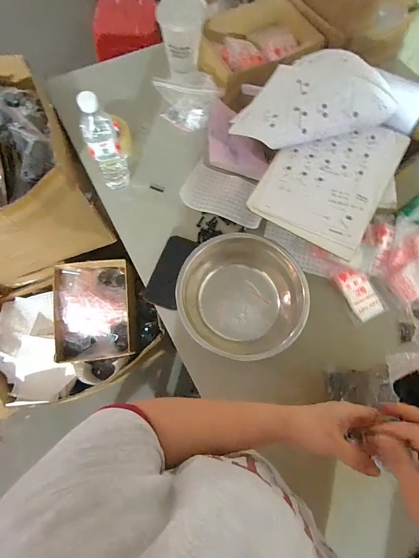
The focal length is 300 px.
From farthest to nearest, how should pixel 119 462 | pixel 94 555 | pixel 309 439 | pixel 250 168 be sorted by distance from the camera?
1. pixel 250 168
2. pixel 309 439
3. pixel 119 462
4. pixel 94 555

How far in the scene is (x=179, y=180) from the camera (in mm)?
726

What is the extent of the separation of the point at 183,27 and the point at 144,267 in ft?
2.035

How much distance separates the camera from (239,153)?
694 mm

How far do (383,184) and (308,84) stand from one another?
0.861 feet

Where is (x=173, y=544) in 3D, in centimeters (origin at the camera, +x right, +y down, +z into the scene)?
(-2.3, 17.1, 19.0)

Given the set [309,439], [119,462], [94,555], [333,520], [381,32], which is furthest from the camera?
[381,32]

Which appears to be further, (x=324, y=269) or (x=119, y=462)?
(x=324, y=269)

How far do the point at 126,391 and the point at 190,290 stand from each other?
936mm

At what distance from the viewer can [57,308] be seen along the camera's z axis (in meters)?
0.971

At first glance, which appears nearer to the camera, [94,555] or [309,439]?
[94,555]

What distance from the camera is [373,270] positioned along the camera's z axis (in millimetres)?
663

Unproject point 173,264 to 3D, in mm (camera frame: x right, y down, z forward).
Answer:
(-81, -33, 653)

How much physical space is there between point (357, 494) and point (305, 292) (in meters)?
0.385

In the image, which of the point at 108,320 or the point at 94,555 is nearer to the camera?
the point at 94,555

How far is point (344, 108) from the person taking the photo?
0.593 m

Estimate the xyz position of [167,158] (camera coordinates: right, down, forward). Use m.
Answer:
(-0.105, -0.302, 0.739)

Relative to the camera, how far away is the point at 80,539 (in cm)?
16.1

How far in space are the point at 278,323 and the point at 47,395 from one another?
2.830ft

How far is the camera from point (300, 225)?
0.587 m

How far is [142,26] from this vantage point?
4.360 ft

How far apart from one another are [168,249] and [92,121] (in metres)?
0.285

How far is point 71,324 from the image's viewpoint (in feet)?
3.177
